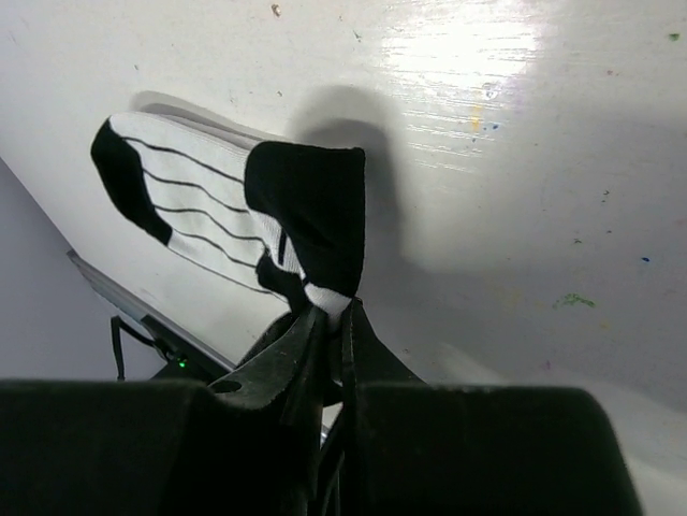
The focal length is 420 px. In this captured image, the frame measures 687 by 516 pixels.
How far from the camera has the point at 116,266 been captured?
0.443m

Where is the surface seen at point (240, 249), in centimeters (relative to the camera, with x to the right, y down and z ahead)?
(-4.8, -0.3, 18.2)

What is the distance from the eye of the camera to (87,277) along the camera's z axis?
1.978 ft

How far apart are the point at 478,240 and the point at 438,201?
0.047 feet

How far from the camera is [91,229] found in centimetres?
40.4

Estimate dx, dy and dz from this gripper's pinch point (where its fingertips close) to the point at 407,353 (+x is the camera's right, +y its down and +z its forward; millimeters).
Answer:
(28, 21, 22)

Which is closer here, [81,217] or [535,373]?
[535,373]

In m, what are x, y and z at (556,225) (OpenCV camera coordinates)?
(0.045, -0.007, 0.093)

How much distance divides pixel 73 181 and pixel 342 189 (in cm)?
30.7

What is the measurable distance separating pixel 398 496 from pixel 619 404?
11.5 centimetres

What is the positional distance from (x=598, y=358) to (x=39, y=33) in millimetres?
265

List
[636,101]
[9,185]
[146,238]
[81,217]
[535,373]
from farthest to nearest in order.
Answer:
[9,185], [81,217], [146,238], [535,373], [636,101]

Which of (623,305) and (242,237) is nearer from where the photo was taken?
(623,305)

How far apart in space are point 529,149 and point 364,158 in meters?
0.044

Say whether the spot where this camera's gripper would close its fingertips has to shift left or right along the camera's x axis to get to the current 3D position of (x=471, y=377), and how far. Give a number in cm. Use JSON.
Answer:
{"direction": "right", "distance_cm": 4.9}

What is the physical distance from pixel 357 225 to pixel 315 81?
0.133 feet

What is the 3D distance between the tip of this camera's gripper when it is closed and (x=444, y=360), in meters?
0.046

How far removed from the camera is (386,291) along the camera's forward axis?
0.499ft

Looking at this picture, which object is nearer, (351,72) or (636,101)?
(636,101)

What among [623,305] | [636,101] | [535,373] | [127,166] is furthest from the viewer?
[127,166]

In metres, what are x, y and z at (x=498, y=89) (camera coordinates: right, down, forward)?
(0.029, -0.032, 0.082)

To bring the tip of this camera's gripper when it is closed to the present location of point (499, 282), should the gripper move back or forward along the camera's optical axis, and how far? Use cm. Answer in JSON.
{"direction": "back", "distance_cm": 3.5}

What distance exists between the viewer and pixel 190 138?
6.12 inches

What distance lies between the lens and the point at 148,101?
17.3cm

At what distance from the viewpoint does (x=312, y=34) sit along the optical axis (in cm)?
10.2

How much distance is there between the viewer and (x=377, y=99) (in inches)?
4.00

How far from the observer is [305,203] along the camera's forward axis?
0.402 feet
